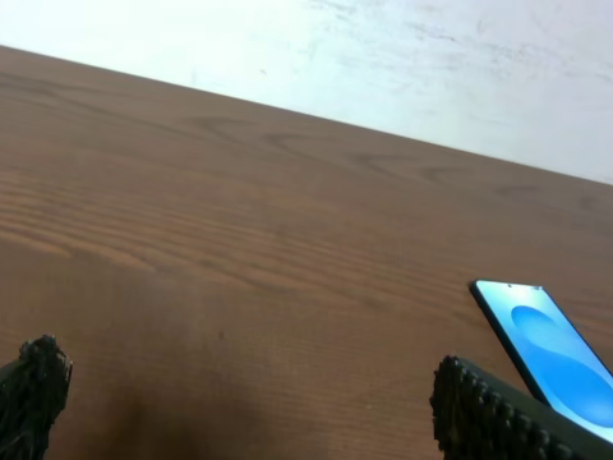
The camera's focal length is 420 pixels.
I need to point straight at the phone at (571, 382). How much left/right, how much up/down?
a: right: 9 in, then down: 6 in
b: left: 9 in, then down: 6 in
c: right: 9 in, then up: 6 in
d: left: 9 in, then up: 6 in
a
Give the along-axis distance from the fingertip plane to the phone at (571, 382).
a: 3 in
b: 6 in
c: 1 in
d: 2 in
b
